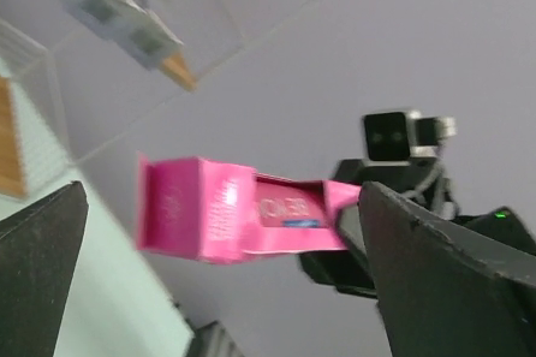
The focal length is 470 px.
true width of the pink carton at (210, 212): 4 centimeters
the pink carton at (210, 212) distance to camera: 17 centimeters
